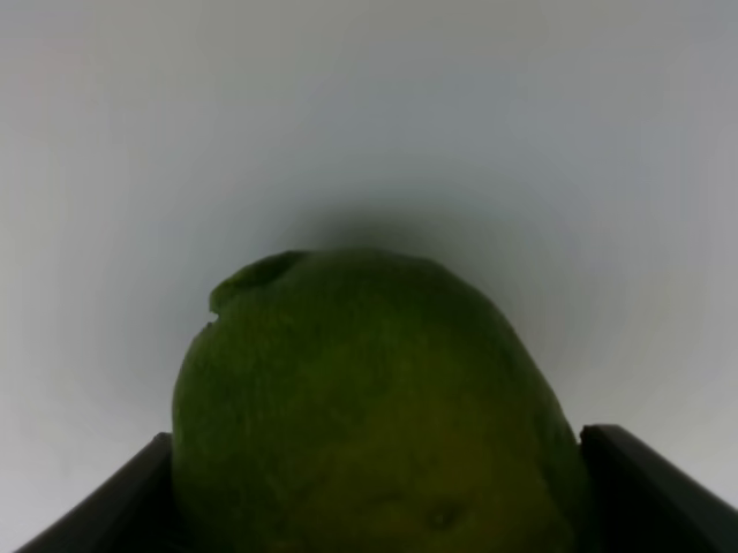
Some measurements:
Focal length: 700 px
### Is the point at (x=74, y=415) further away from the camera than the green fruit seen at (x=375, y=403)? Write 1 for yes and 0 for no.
1

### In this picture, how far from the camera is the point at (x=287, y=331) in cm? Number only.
9.1

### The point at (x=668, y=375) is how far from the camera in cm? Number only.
13.7

